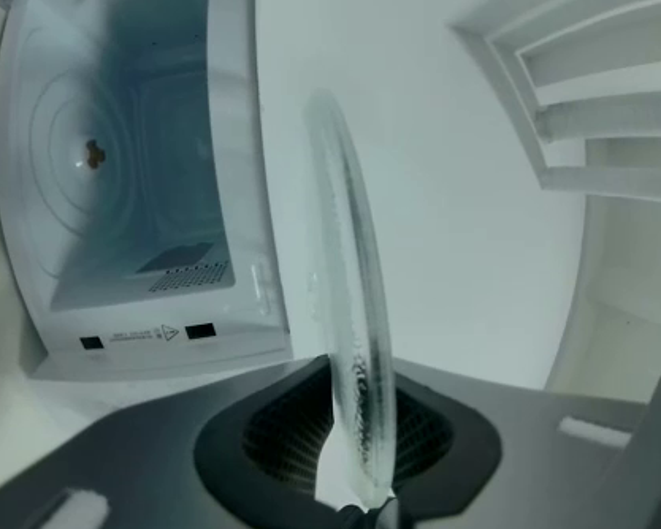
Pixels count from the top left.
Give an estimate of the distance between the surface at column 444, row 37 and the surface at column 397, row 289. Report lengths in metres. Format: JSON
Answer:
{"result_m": 0.737}
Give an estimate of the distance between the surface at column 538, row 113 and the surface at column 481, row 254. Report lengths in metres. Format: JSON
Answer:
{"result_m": 0.610}
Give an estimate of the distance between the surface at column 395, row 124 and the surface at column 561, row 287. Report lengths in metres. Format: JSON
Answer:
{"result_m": 1.209}
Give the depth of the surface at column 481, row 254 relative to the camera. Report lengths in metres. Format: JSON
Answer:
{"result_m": 0.679}
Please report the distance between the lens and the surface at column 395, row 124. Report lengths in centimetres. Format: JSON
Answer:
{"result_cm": 50.4}
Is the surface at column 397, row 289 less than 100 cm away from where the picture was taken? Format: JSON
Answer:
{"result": true}
